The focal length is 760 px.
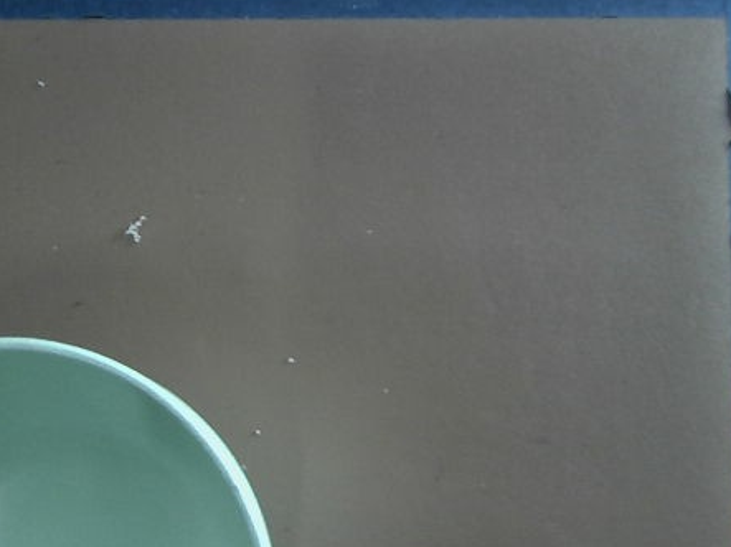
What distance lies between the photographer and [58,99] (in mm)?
251

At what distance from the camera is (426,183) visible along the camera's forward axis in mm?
241

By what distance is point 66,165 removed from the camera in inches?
9.82

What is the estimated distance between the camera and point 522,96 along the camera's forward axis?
0.790 feet

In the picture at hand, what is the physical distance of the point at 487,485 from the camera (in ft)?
0.76

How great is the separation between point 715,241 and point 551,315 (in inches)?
2.13

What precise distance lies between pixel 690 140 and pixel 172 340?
0.569ft

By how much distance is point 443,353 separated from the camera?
236mm

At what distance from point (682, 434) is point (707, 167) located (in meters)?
0.08

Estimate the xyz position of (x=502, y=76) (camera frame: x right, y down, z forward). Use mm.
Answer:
(43, -63, 242)

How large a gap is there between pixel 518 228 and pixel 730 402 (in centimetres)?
8.1

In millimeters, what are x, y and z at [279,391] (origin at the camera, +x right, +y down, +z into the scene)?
(-27, 37, 239)

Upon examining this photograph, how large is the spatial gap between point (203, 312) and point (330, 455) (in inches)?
2.37

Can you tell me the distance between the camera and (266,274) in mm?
242

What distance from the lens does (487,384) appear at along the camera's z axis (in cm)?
23.4

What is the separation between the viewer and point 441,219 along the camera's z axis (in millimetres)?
239

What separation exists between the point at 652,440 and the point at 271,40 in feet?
0.57

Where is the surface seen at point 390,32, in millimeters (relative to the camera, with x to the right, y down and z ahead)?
(8, -78, 245)
